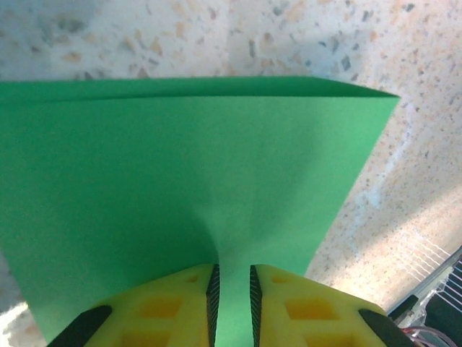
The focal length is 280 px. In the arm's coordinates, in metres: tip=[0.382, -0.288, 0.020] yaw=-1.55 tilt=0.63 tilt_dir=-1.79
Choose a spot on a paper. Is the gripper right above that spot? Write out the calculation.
Paper: at (135, 182)
Where the gripper would land: (228, 268)
Offset right in the image ≈ -0.023 m
Offset up in the image ≈ 0.047 m
Image right, in the arm's axes = (cos(yaw), sin(yaw)) = (cos(-1.55), sin(-1.55)) = (0.021, -1.000)
Image up, in the arm's axes = (-sin(yaw), cos(yaw)) = (1.000, 0.021)
Move = offset right · image right + offset up · image up = -0.023 · (0.021, -1.000) + 0.047 · (1.000, 0.021) = (0.047, 0.024) m
New position = tip + move = (0.382, -0.288) + (0.047, 0.024) = (0.429, -0.264) m
Length of the move = √(0.047² + 0.024²) = 0.053 m
Lined up (within 0.02 m)? 0.053 ≥ 0.02, so no
